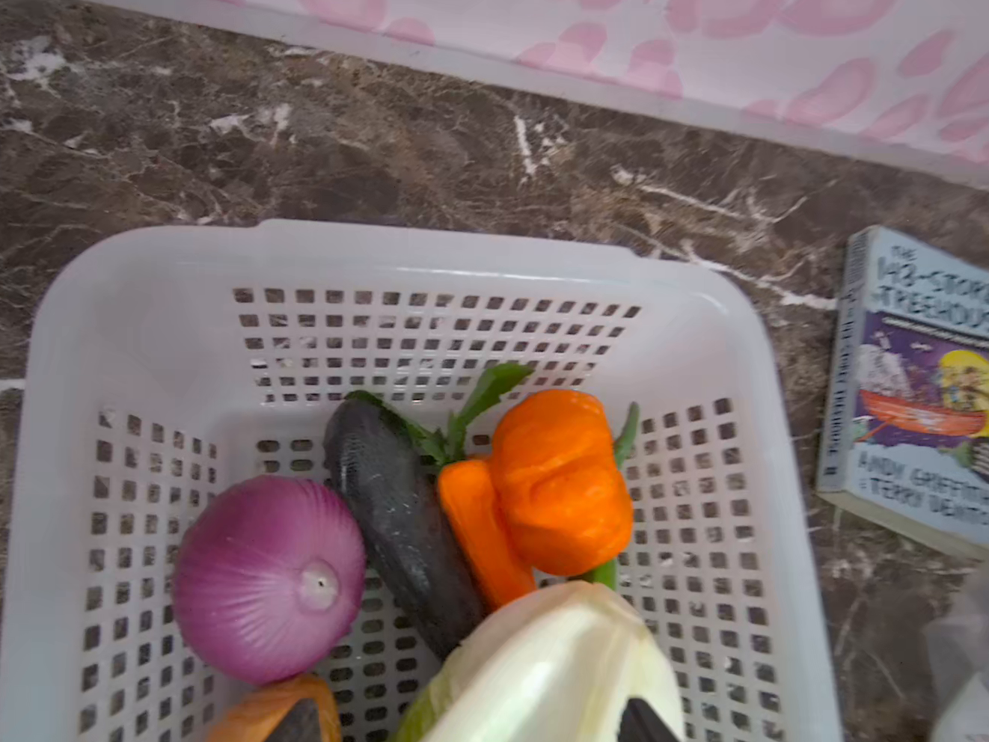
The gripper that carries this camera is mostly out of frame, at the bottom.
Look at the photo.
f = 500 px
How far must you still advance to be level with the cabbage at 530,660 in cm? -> 5.7 centimetres.
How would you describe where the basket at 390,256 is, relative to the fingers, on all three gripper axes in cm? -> 2.5 centimetres left, 6.2 centimetres up, 12.4 centimetres forward.
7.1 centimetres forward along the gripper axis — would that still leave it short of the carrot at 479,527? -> Yes.
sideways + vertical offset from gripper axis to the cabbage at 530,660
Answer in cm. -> 2.2 centimetres right, 4.8 centimetres down.
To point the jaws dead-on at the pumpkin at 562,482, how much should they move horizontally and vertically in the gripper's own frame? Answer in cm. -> 4.1 centimetres right, 2.0 centimetres down.
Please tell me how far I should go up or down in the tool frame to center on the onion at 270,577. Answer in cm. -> 3.5 centimetres down.
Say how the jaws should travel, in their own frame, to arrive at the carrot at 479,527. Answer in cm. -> 0.8 centimetres right, 4.9 centimetres down, 12.8 centimetres forward.
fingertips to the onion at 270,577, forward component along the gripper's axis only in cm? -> 8.1 centimetres.
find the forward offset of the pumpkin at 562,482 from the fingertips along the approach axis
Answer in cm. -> 11.6 centimetres.
